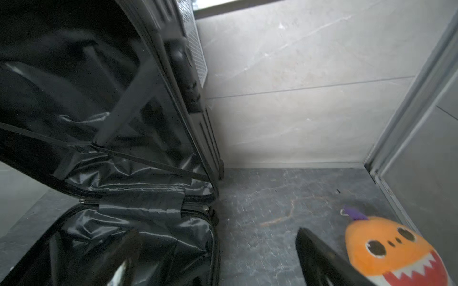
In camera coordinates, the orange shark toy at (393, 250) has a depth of 248 millimetres.
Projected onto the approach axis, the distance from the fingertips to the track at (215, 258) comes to 106 millimetres.
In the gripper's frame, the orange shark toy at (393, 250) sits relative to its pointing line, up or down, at 161 millimetres down.
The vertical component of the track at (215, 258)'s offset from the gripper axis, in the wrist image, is 207 millimetres down.
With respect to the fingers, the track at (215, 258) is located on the left.
